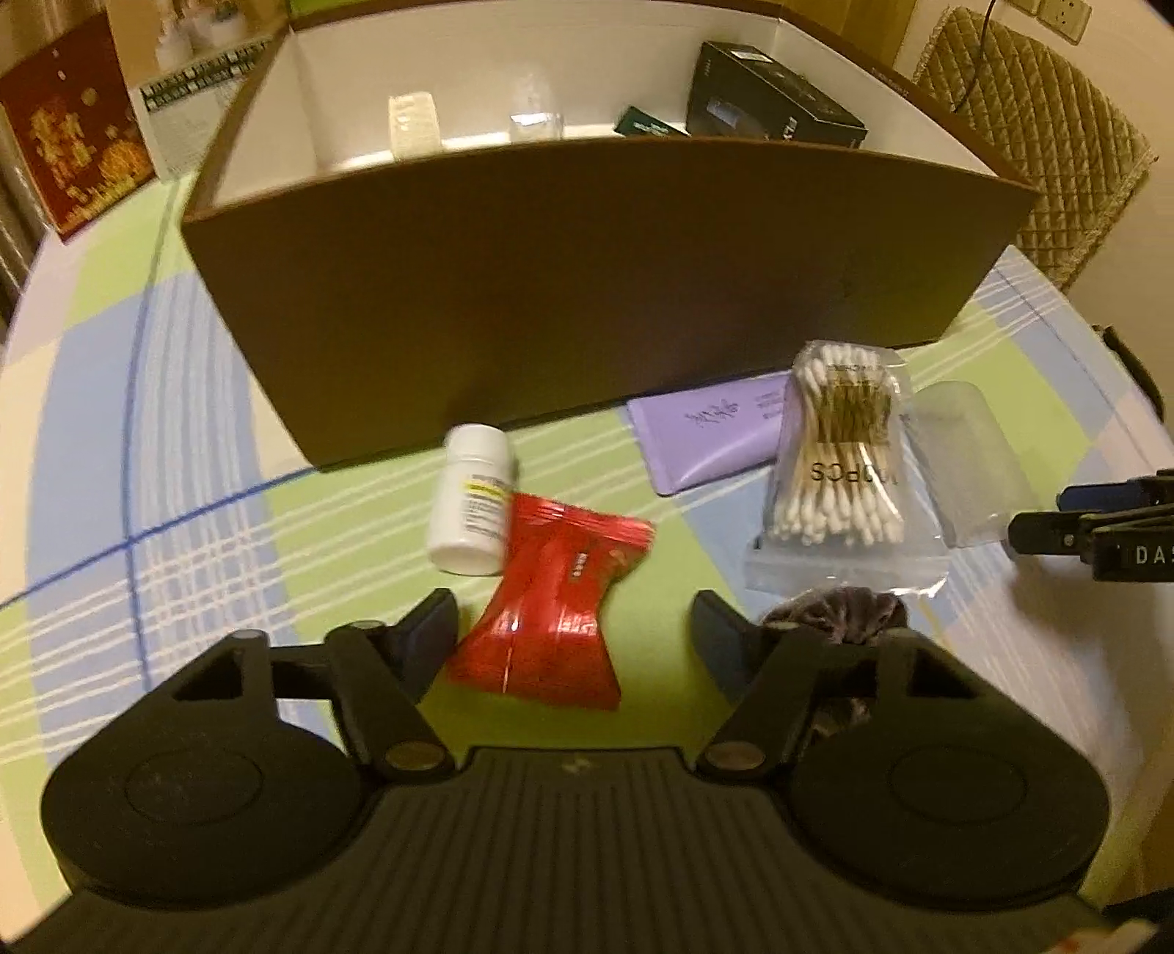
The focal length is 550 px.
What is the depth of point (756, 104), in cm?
26.9
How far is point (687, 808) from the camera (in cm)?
5.1
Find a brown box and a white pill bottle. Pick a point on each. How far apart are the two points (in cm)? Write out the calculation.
Brown box: pixel (393, 303), depth ≈ 14.1 cm
White pill bottle: pixel (470, 505), depth ≈ 17.2 cm
Gap in the image plane ≈ 6.0 cm
Depth gap = 17.2 - 14.1 = 3.1 cm
Straight-line distance = √(gap in the image plane² + depth gap²) = √(6.0² + 3.1²) = 6.8 cm
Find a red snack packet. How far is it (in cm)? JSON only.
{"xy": [536, 643], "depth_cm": 14.9}
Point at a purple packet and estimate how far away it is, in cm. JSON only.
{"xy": [703, 435], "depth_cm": 21.1}
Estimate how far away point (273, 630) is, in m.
0.167
